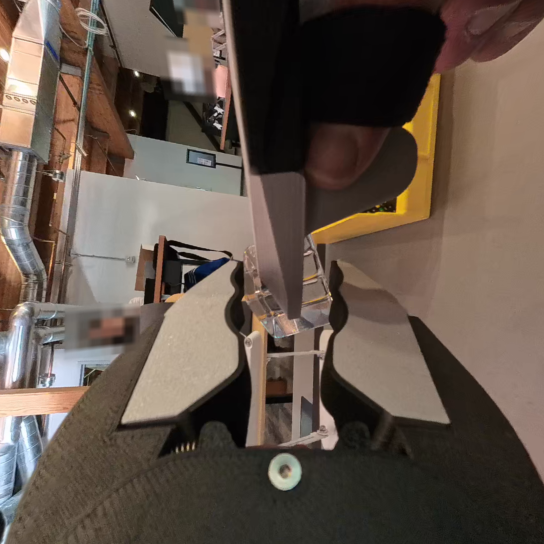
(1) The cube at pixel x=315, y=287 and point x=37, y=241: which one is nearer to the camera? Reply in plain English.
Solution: Looking at the cube at pixel x=315, y=287 and point x=37, y=241, what sits nearer the lens is the cube at pixel x=315, y=287.
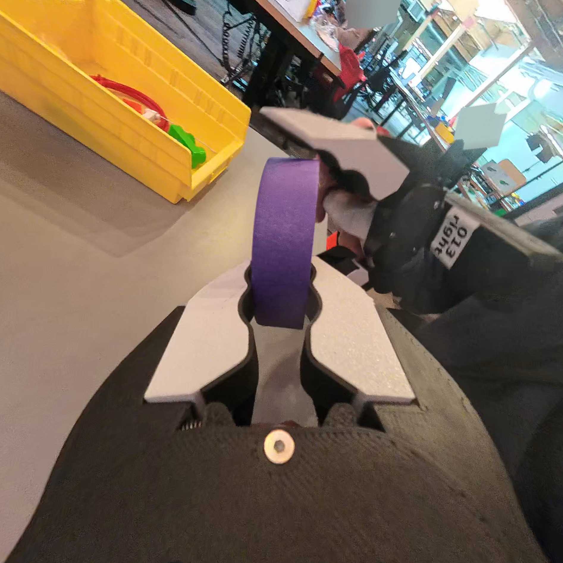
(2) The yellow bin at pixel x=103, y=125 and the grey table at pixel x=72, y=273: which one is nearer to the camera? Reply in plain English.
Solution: Looking at the yellow bin at pixel x=103, y=125 and the grey table at pixel x=72, y=273, what sits nearer the lens is the grey table.
